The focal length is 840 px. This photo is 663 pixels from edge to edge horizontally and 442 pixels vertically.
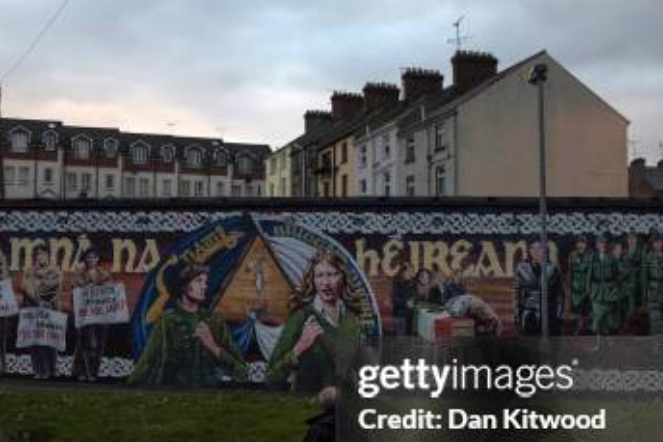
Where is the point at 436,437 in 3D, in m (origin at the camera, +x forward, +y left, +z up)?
(11.26, -1.38, -2.86)

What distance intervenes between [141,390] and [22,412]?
13.6 ft

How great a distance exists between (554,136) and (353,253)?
29.6 meters

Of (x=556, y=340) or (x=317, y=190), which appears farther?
(x=317, y=190)

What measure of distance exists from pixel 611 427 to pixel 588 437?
102 cm

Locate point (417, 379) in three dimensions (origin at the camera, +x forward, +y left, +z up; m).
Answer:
(14.98, -1.49, -2.78)

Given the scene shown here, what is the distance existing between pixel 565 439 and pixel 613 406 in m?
3.99

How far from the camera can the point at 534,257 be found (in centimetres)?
1883

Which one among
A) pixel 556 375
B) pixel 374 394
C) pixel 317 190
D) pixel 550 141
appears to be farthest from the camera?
pixel 317 190

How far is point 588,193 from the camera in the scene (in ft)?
150

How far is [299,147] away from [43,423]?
5882 cm

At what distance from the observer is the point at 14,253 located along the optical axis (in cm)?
1922

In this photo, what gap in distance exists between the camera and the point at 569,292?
18.8 meters

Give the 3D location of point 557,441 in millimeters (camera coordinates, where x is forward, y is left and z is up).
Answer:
(11286, -2924, -2868)

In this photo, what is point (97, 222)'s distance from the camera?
19.2 meters

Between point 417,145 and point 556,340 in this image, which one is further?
point 417,145

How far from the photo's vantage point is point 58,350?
18832 mm

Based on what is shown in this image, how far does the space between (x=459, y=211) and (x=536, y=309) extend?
2.66 metres

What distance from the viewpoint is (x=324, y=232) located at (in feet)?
61.6

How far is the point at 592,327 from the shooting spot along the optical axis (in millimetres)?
18716

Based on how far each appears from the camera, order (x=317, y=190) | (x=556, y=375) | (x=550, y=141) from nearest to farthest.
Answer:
(x=556, y=375) → (x=550, y=141) → (x=317, y=190)

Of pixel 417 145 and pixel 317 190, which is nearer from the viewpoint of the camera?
pixel 417 145

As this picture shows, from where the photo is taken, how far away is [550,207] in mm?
19122
